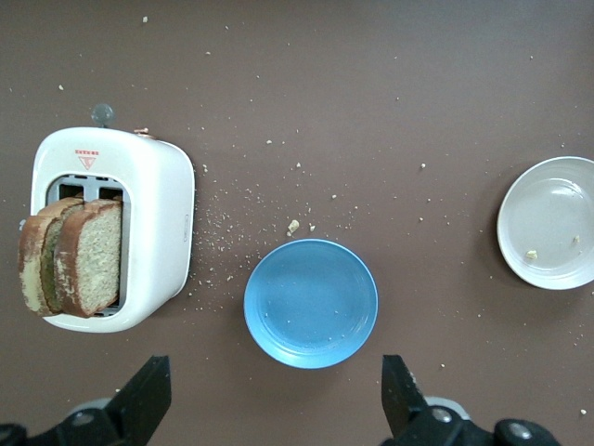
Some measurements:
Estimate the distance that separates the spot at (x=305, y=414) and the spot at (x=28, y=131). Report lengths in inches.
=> 23.6 inches.
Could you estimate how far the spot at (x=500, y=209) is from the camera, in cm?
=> 52.6 centimetres.
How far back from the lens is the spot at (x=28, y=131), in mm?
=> 517 millimetres.
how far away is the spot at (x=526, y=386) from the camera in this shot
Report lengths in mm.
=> 576 millimetres.
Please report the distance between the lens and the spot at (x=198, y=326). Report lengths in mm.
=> 555 millimetres.
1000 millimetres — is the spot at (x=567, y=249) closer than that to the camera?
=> Yes.
